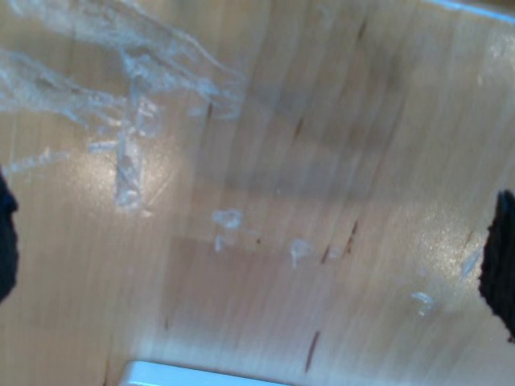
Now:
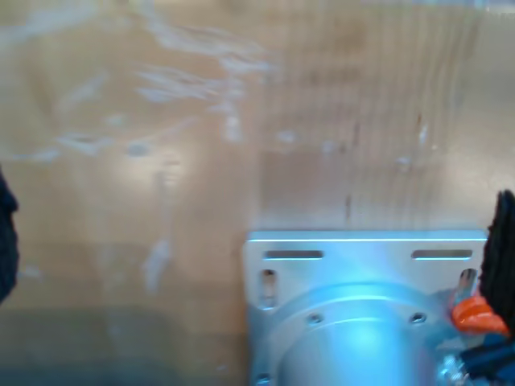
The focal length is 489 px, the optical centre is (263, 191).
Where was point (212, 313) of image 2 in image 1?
out of view
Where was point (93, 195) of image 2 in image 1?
out of view
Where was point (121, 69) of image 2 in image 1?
out of view
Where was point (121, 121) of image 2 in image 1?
out of view
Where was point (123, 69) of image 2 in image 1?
out of view
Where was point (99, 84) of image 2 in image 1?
out of view
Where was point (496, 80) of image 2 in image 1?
out of view
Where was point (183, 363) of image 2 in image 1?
out of view
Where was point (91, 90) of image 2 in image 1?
out of view
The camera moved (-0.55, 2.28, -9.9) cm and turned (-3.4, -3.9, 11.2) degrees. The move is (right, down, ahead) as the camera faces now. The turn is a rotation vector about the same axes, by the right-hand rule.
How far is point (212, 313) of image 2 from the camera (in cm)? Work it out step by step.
Match in image 1: out of view, so can't triangulate
Depth ≈ 32.3 cm
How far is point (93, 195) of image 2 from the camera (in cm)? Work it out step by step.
Match in image 1: out of view, so can't triangulate
Depth ≈ 27.6 cm
